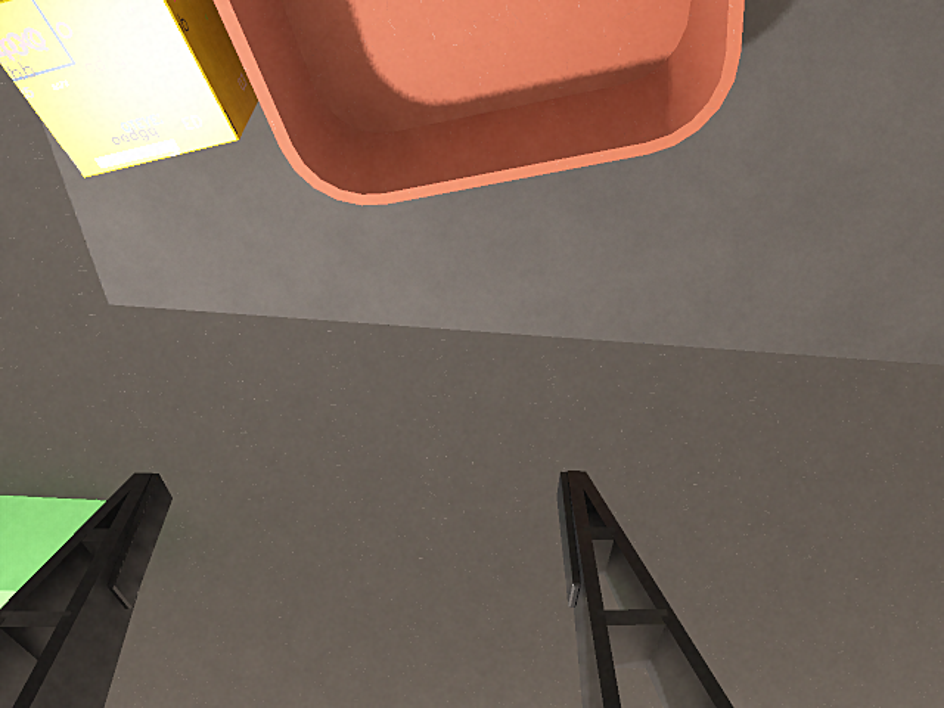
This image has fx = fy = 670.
L/R of the point at [929, 118] w.r.t. gripper = right
the point at [266, 289] separation from fingertips = 35.1 cm
the box seen at [127, 77] lateral position vs fingertips = left by 13.0 cm
the point at [43, 6] lateral offset from jaws = left by 15.4 cm
